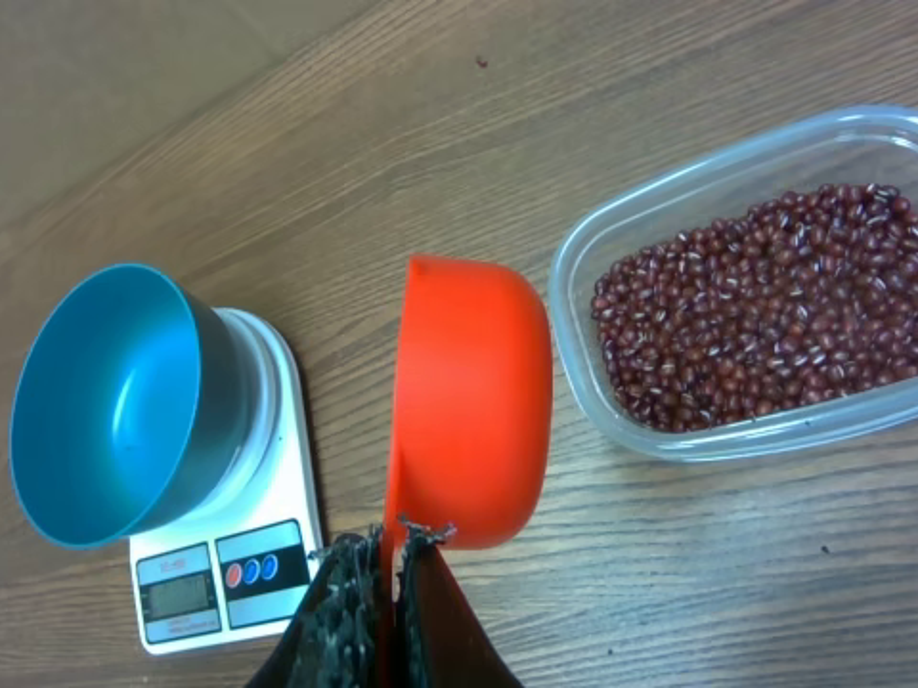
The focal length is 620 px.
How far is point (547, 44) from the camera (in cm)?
39.4
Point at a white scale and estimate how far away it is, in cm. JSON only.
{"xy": [220, 564], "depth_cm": 39.1}
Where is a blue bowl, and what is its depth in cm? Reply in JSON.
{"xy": [131, 394], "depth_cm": 43.6}
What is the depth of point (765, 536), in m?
0.275
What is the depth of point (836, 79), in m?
0.308
